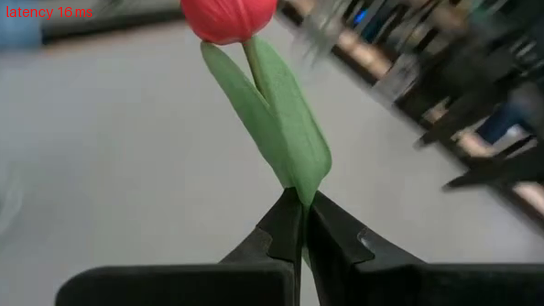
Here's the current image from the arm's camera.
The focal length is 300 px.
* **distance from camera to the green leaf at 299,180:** 9.6 cm.
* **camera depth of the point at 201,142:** 34.1 cm.
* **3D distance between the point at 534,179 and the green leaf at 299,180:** 21.8 cm.
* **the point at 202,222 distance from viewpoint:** 28.5 cm.
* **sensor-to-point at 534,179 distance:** 21.3 cm.
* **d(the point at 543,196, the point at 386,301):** 77.6 cm.
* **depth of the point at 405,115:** 56.7 cm.
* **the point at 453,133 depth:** 25.3 cm.
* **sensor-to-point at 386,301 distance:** 4.4 cm.
